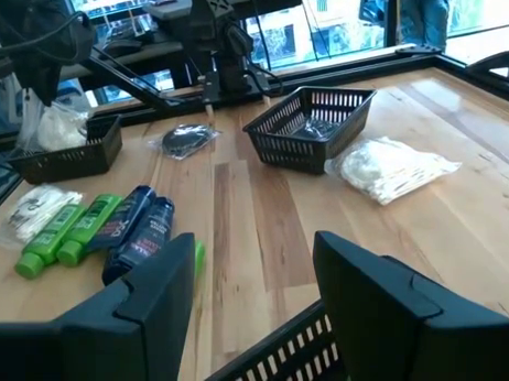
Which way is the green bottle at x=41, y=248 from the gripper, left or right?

Left.

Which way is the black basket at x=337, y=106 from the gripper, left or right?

Right.

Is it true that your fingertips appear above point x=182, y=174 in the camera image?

No.

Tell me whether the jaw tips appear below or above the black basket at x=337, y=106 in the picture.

Below.

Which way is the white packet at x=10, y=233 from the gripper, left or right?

Left.

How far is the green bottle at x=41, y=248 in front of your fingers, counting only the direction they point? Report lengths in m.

0.217 m.

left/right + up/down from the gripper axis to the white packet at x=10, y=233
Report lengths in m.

0.268 m left, 0.150 m down.

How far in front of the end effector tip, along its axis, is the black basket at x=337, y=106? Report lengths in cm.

40.9 cm.

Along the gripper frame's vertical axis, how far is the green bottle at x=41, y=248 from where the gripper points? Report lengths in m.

0.133 m down.

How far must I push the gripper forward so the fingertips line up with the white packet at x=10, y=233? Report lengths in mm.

278 mm.

